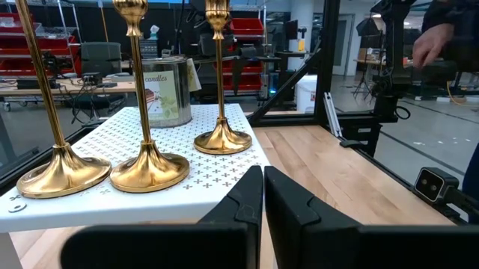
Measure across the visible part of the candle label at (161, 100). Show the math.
Actual size ≈ 6.3 cm
Opposite edges: (158, 71), (164, 120)
Size in the image = √((164 - 158)² + (120 - 71)²) = 49 px
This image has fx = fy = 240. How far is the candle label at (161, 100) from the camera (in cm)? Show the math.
Distance = focal length · actual size / size in the image = 240 · 6.3 / 49 = 30.9 cm
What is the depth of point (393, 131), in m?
3.13
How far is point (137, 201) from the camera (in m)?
0.18
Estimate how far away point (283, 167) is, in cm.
52.4
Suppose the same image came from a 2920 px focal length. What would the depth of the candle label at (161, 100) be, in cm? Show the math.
Distance = focal length · actual size / size in the image = 2920 · 6.3 / 49 = 375.4 cm
